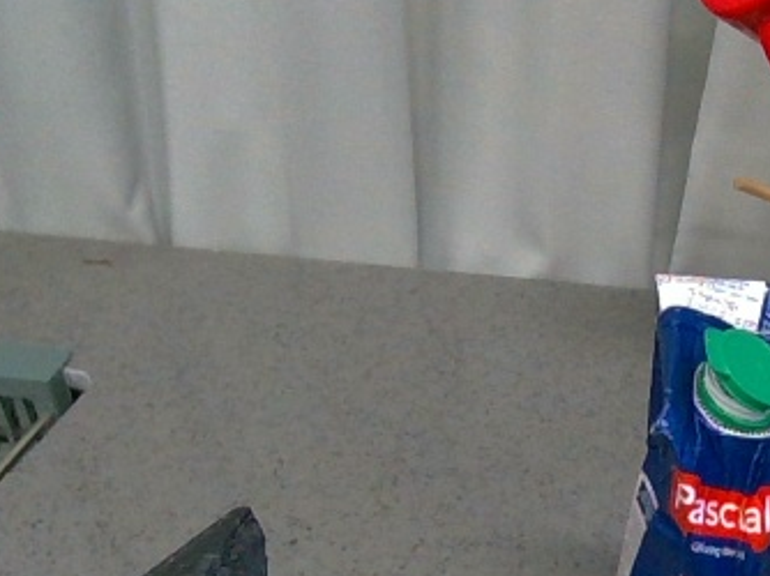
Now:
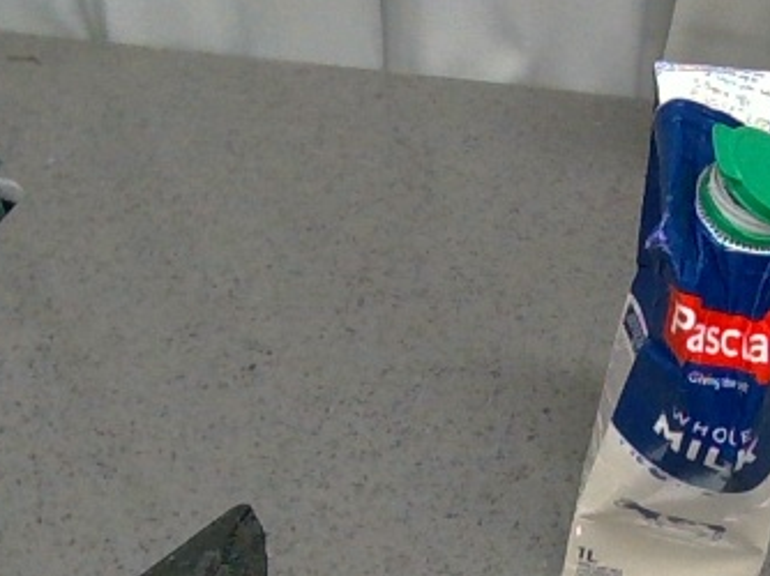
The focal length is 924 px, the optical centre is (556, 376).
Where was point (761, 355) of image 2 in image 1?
[755, 527]
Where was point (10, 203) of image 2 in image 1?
[78, 391]
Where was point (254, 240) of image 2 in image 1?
[298, 424]
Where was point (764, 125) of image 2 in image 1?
[751, 326]
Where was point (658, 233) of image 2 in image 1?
[660, 421]
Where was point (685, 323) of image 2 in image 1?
[687, 499]
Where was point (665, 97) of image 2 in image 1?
[664, 305]
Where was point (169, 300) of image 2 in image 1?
[218, 480]
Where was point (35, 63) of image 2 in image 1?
[107, 266]
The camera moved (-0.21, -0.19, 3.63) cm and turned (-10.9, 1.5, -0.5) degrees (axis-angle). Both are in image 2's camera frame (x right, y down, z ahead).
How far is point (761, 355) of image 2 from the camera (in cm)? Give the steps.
Same point in image 1: (755, 527)
Lens distortion: small
Corrected for the turn = (755, 527) rotated by (10.9, -1.5, 0.5) degrees = (727, 351)
Parallax in x = 727 - 761 = -34 px
Pixels from centre = 727 - 556 = 171 px
Depth = (focal length * move right - pixels from centre * move ahead) / parallax = (924 * (-0.21) - 171 * 3.63) / (-34) = (-194.04 - 620.73) / (-34) = -814.77 / (-34) = 24.0 cm
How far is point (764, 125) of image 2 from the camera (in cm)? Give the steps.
Same point in image 1: (751, 326)
Lens distortion: small
Corrected for the turn = (751, 326) rotated by (10.9, -1.5, 0.5) degrees = (732, 148)
Parallax in x = 732 - 764 = -32 px
Pixels from centre = 732 - 556 = 176 px
Depth = (focal length * move right - pixels from centre * move ahead) / parallax = (924 * (-0.21) - 176 * 3.63) / (-32) = (-194.04 - 638.88) / (-32) = -832.92 / (-32) = 26.0 cm
